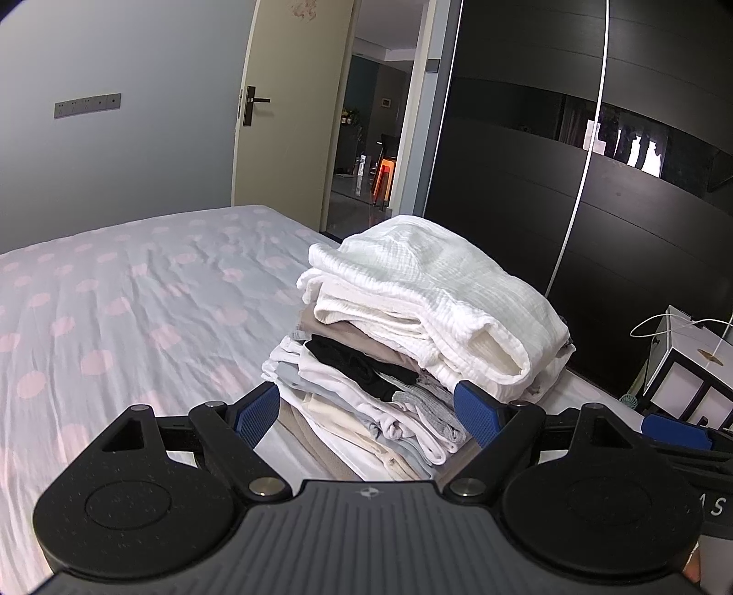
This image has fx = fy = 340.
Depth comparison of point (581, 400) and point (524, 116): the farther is point (524, 116).
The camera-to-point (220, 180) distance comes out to 1.9 metres.
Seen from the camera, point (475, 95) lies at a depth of 1.4 metres.
